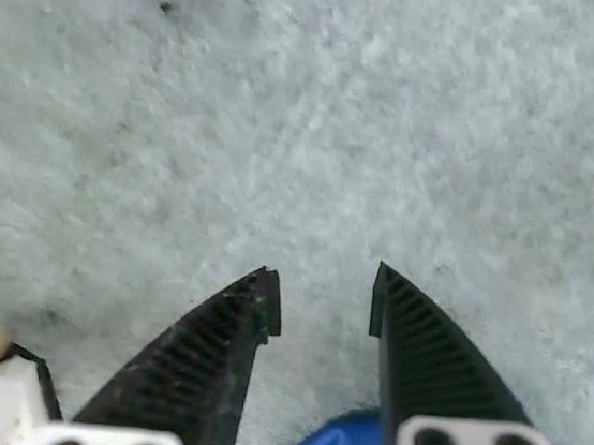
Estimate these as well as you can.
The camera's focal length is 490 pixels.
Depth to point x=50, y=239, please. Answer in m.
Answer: About 0.225 meters from the camera.
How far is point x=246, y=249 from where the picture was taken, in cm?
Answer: 22.7 centimeters from the camera.
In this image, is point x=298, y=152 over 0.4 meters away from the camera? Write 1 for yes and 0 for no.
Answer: 0
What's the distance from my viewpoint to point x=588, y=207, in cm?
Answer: Around 21.7 centimeters.
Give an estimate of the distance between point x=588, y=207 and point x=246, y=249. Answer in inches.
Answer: About 6.1 inches, straight-line.
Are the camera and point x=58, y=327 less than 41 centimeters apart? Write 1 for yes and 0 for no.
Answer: 1
